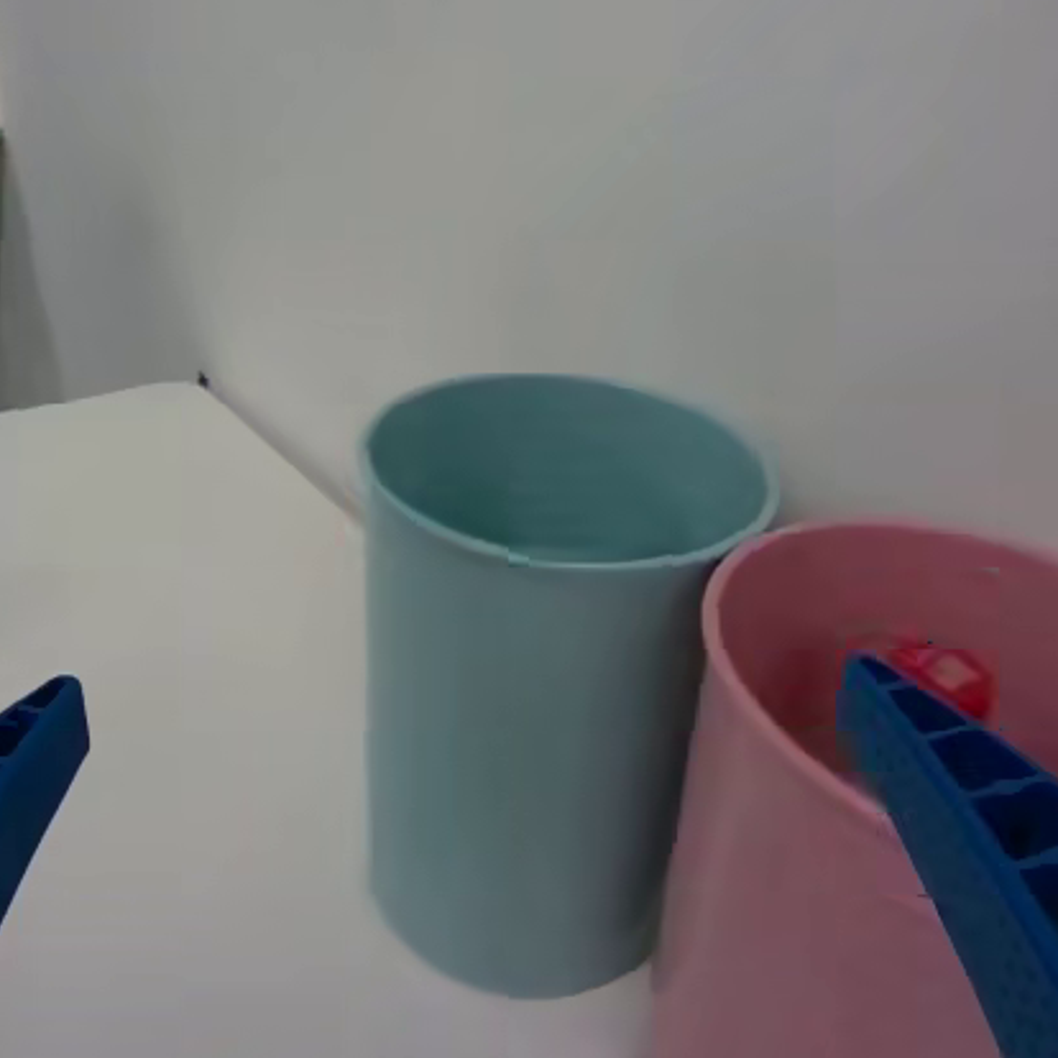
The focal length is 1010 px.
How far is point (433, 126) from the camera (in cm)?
60.0
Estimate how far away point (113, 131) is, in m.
1.072
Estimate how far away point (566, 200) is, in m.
0.521
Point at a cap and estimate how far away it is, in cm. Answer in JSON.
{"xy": [946, 670], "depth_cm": 31.3}
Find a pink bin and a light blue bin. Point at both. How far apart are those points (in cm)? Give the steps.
Pink bin: pixel (798, 967), depth ~ 27.2 cm
Light blue bin: pixel (530, 709), depth ~ 35.5 cm
Offset in the image plane ~ 8.2 cm
Depth offset = 35.5 - 27.2 = 8.3 cm
Straight-line distance = sqrt(offset in the image plane**2 + depth offset**2) = sqrt(8.2**2 + 8.3**2) = 11.7 cm
